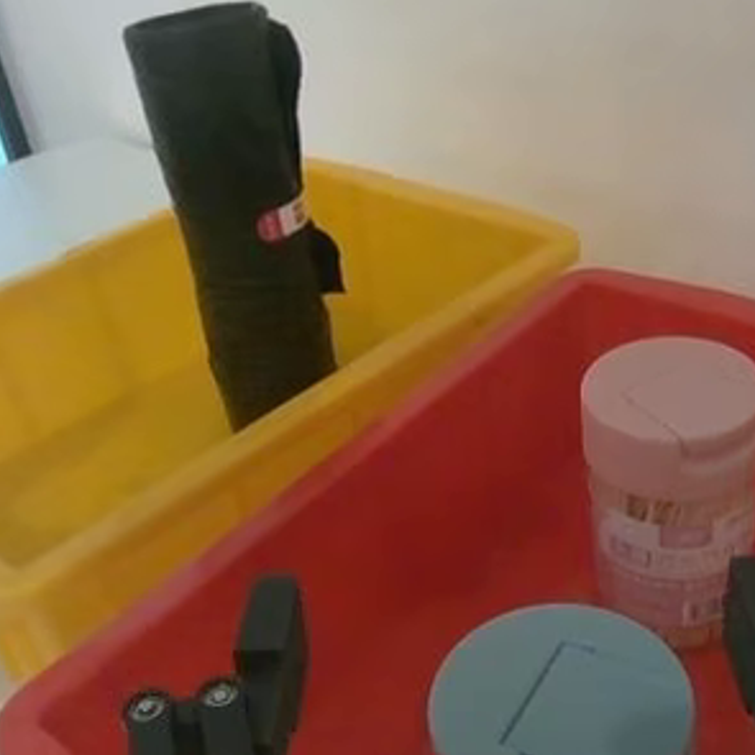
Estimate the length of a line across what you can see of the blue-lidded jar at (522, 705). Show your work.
True span ≈ 4.8 cm
Edges: (428, 704), (694, 707)
Span in the image = √((694 - 428)² + (707 - 704)²) = 266 px
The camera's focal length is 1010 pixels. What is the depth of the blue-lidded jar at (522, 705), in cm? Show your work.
Depth = focal length × true span / span in the image = 1010 × 4.8 / 266 = 18.2 cm
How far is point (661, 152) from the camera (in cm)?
41.7
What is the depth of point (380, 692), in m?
0.288
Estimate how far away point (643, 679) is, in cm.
18.6
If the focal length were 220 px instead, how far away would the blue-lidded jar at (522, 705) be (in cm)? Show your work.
Depth = focal length × true span / span in the image = 220 × 4.8 / 266 = 4.0 cm
